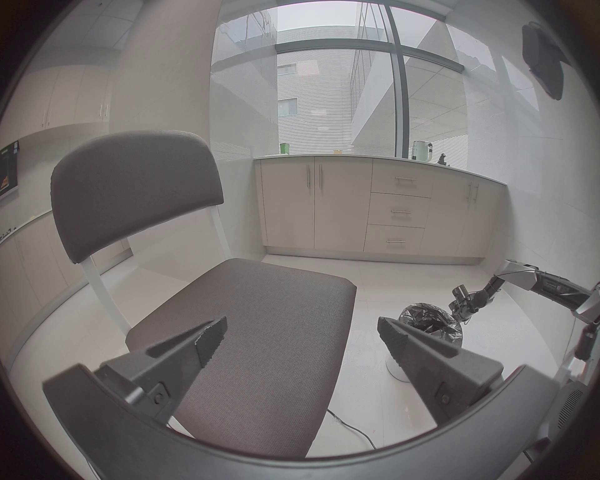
closest between pixel (328, 336) and pixel (271, 180) = pixel (328, 336)
pixel (261, 248) depth value = 49.9 inches
pixel (403, 291) distance from lens = 35.5 inches
pixel (358, 214) vs pixel (367, 259) farther = pixel (367, 259)
camera range to pixel (346, 196) = 40.6 inches
Euclidean pixel (358, 214)–pixel (346, 196) = 6.0 inches
